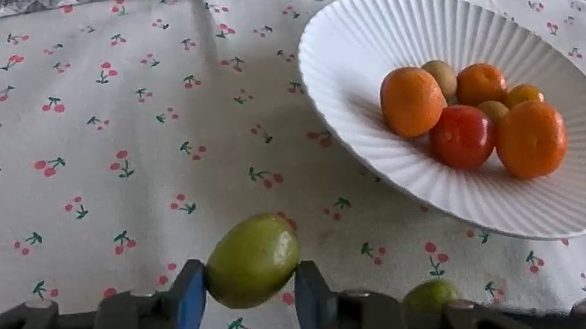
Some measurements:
Question: The larger green fruit width?
A: 3 centimeters B: 7 centimeters
Answer: A

Question: How far away from the viewer does the larger green fruit sit?
A: 30 centimeters B: 14 centimeters
Answer: B

